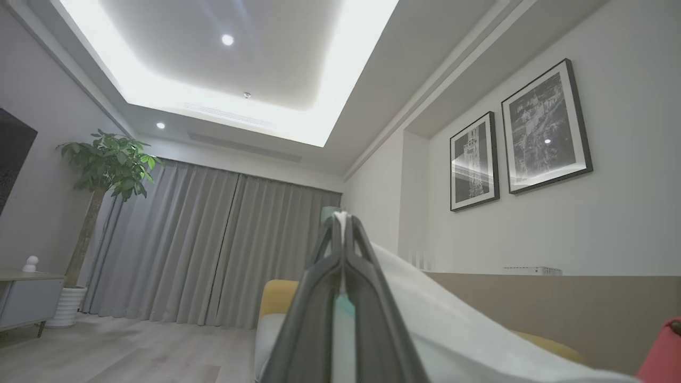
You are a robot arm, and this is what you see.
So how far away from us is point (124, 46) in this picture? I need it in centimetres. Reply in plain English.
In camera coordinates, point (124, 46) has a depth of 223 centimetres.
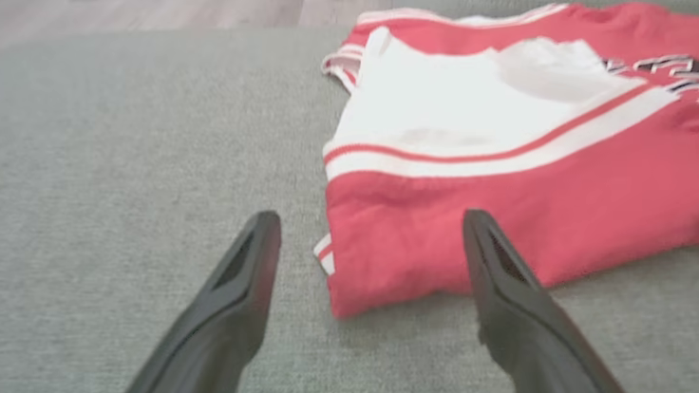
So how far away from us is point (557, 288) in this picture? I need it in centimetres. Reply in plain English.
In camera coordinates, point (557, 288) has a depth of 15 centimetres.
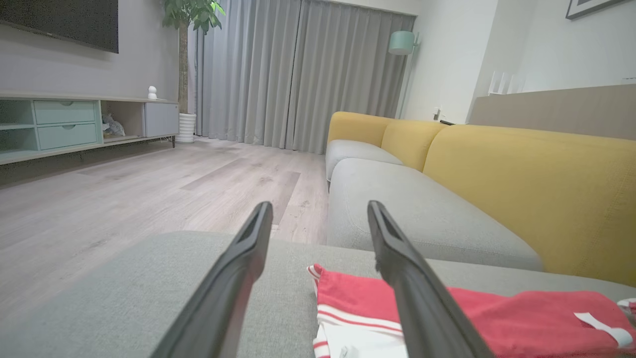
So how far away from us is point (518, 53) in this picture? I need it in centimetres. Reply in plain English.
In camera coordinates, point (518, 53) has a depth of 162 centimetres.
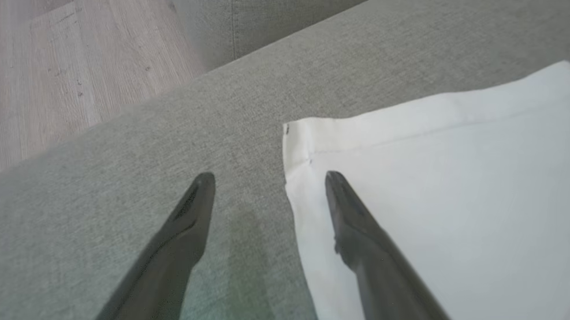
So how far away from us is point (179, 139) in this picture? I need it in centimetres. Reply in plain English.
In camera coordinates, point (179, 139) has a depth of 15 centimetres.
